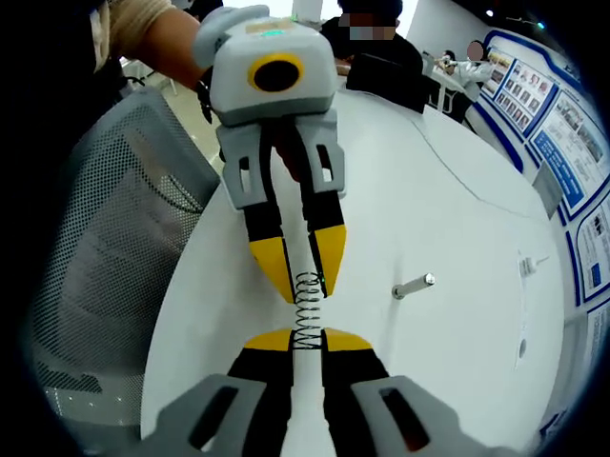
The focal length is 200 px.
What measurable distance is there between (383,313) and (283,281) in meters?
0.126

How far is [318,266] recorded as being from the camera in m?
0.125

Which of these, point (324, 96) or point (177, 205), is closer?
point (324, 96)

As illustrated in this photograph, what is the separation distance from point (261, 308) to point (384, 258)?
0.466 feet

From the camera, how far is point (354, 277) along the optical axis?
20.1cm

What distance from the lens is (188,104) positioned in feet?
5.164

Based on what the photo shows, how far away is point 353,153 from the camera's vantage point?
0.939ft

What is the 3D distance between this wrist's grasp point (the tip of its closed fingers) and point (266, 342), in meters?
0.051

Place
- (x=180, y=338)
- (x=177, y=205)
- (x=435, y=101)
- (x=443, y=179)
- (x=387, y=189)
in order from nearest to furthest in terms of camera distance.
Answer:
(x=180, y=338) → (x=177, y=205) → (x=387, y=189) → (x=443, y=179) → (x=435, y=101)

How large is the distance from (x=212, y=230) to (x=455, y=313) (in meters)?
0.312

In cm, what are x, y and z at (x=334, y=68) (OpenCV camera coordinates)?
(1.4, -9.2, 8.1)

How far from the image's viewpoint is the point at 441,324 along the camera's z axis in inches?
7.26

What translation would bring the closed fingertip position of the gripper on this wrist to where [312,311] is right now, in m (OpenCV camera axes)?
(0.000, 0.012, 0.057)

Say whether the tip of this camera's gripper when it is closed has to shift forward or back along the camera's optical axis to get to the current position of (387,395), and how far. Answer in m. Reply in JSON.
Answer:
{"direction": "back", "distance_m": 0.079}

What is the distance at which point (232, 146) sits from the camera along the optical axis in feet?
0.381

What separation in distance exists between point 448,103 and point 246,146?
95.65 inches

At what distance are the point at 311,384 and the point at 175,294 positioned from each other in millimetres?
161

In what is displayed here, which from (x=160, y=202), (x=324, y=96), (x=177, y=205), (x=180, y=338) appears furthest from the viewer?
(x=177, y=205)

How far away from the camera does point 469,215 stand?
0.268 meters

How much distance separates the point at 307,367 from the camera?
157 mm

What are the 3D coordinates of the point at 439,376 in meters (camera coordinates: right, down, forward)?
(0.156, 0.168, 0.155)

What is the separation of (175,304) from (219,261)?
68 mm

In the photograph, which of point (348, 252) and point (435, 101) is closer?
point (348, 252)

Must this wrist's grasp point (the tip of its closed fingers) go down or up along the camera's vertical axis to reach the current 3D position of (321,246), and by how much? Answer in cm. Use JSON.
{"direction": "up", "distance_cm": 5.5}

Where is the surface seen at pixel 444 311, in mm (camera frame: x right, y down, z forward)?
(167, 94, 192)

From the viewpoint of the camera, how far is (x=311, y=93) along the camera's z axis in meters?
0.097

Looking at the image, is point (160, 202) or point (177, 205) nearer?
point (160, 202)
